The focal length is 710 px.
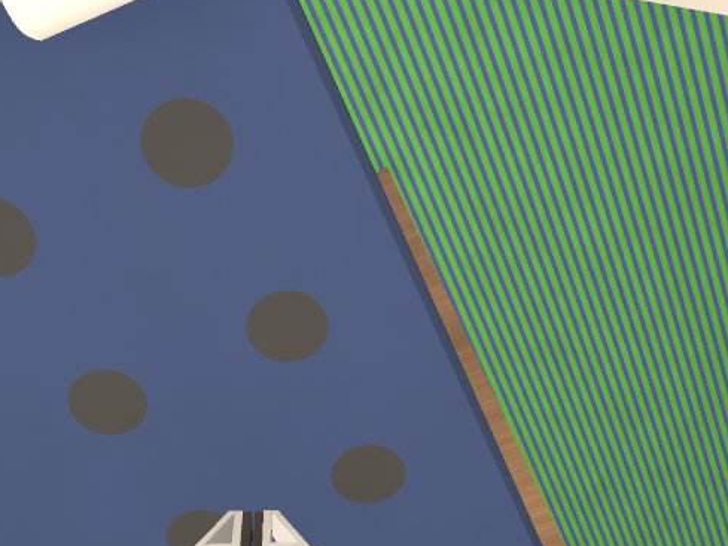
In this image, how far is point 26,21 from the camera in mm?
113

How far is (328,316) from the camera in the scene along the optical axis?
0.543 ft

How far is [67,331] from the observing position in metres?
0.160

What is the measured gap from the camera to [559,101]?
1055mm

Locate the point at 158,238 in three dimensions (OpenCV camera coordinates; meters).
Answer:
(-0.045, -0.008, 0.153)

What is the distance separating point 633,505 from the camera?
1.411m

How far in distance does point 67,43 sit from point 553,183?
1.038 m

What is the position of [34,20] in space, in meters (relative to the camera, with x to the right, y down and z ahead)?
(-0.055, -0.042, 0.113)

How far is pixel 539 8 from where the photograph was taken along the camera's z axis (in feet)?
3.261

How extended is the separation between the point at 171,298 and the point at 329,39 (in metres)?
0.883

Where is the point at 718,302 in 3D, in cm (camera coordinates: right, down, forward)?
(57.2, 4.7, 123.4)

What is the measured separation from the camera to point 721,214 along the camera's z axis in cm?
116.4

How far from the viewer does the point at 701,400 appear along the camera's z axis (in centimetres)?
131.9

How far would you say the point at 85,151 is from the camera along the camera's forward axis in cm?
14.3
